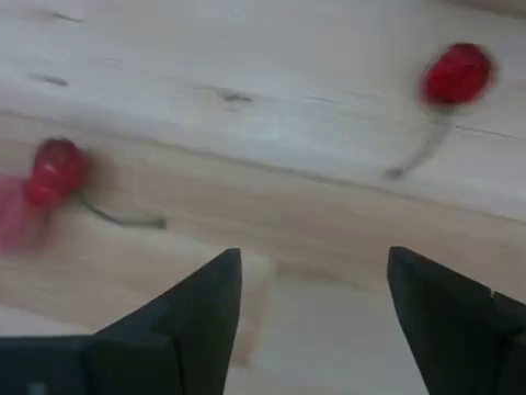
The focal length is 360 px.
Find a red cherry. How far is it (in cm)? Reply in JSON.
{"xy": [459, 75], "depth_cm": 12.7}
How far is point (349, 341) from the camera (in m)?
0.14
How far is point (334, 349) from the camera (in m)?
0.14
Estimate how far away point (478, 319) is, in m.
0.06
